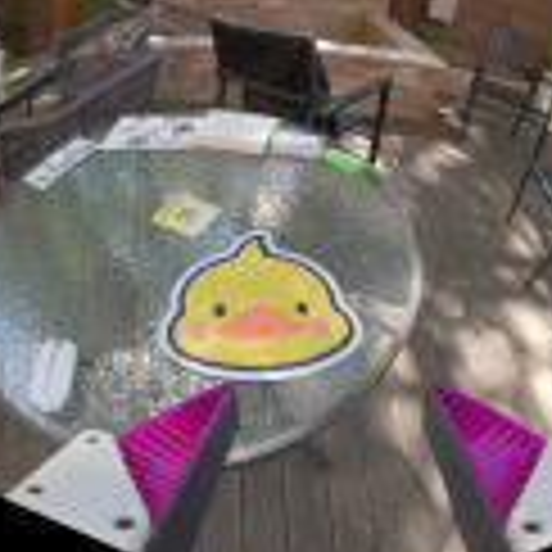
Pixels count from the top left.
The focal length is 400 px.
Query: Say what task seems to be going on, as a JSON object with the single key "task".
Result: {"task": "reaching toward items on an outdoor table with a gripper"}
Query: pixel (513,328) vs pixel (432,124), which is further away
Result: pixel (432,124)
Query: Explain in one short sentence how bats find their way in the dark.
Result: Many bats use echolocation, making calls and listening for the echoes.
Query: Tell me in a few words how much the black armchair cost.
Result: Can't tell from the photo.
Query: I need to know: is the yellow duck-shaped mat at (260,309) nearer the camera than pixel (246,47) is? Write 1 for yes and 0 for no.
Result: 1
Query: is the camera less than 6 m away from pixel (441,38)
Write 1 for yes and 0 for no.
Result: 1
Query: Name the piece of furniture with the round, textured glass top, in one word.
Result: Table
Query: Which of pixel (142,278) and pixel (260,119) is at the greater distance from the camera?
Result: pixel (260,119)
